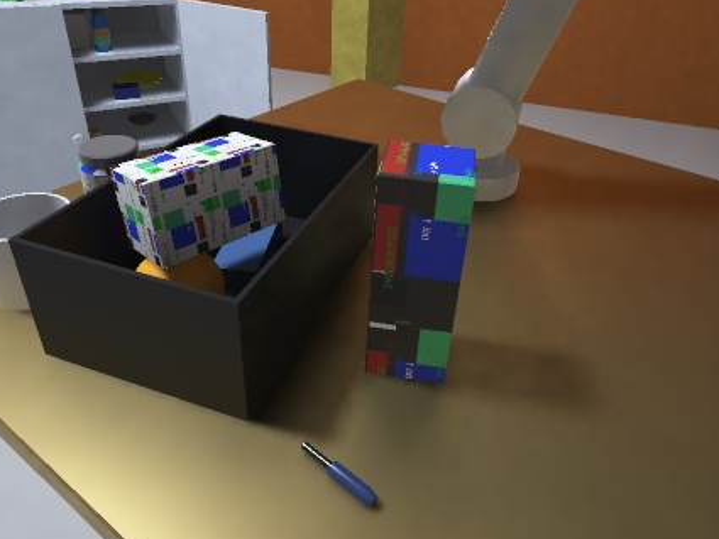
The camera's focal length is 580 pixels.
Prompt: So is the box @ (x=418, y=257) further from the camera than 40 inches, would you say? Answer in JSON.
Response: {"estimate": false}

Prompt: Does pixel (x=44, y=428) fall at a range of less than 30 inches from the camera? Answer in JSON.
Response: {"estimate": true}

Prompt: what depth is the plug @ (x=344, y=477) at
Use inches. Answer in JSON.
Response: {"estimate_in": 16.8}

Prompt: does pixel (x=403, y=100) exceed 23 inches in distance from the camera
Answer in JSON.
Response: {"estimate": true}

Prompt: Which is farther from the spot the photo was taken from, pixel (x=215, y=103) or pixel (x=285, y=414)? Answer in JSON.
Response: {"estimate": "pixel (x=215, y=103)"}

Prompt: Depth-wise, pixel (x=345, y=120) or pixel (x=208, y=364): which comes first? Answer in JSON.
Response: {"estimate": "pixel (x=208, y=364)"}

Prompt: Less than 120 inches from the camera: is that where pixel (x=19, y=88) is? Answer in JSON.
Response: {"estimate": true}

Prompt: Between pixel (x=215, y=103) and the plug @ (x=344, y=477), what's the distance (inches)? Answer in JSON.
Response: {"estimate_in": 58.3}

